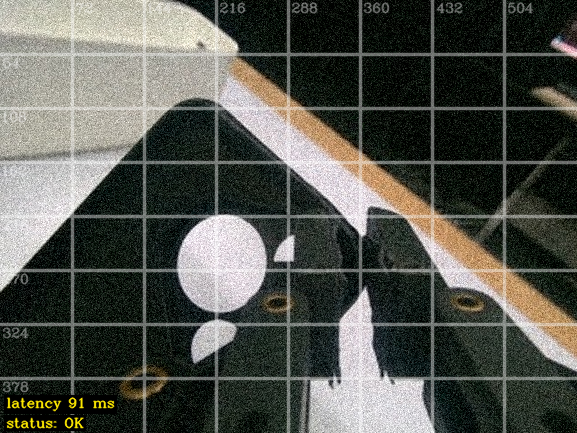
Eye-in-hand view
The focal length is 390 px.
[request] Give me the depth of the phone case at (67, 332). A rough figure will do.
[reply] Approx. 9 cm.
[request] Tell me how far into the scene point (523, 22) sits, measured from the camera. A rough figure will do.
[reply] Approx. 167 cm.
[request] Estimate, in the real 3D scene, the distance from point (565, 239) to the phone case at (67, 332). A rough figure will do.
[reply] Approx. 179 cm.
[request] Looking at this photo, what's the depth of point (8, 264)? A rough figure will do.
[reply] Approx. 23 cm.
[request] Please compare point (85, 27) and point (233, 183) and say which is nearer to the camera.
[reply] Point (233, 183).
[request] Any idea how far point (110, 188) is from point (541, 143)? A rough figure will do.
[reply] Approx. 204 cm.
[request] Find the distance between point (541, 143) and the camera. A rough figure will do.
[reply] Approx. 172 cm.
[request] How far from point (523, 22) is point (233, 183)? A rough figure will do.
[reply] Approx. 208 cm.
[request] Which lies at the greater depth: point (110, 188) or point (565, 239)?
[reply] Point (565, 239).
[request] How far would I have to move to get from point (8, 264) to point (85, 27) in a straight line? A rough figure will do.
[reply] Approx. 25 cm.
